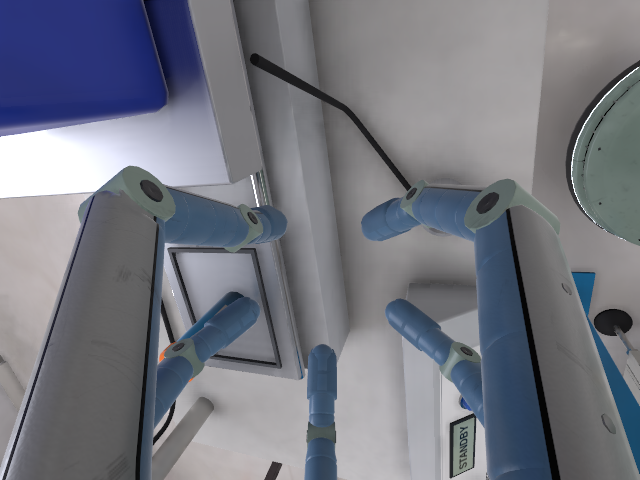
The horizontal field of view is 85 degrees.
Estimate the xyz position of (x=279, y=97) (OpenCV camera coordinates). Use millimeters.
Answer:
(-34, -121, 298)

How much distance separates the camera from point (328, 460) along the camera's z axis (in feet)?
0.486

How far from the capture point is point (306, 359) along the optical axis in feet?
1.352

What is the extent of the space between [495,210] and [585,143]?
0.933 m

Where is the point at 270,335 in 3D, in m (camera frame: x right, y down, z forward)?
(-0.052, 0.101, 0.370)

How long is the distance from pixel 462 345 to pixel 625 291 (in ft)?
4.246

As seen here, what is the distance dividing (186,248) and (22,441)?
0.340m

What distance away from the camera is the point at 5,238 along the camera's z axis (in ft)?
6.670

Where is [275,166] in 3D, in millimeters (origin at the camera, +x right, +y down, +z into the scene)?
(-41, -68, 325)

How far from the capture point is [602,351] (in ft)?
2.844

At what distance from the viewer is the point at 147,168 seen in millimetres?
196

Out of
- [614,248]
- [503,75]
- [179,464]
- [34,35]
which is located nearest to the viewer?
[34,35]

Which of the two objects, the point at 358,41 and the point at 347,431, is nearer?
the point at 358,41

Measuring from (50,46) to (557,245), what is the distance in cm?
15.9

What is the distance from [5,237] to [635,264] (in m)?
2.930

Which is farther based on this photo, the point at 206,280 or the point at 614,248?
the point at 614,248

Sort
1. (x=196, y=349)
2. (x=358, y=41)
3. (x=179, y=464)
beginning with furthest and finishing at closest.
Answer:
(x=179, y=464) → (x=358, y=41) → (x=196, y=349)

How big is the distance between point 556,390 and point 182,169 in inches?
7.37

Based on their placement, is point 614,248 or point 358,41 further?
point 614,248

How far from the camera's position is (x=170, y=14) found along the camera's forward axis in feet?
0.515

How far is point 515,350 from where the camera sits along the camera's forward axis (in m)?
0.049

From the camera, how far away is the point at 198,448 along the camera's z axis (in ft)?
7.481

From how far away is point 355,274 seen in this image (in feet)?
1.437
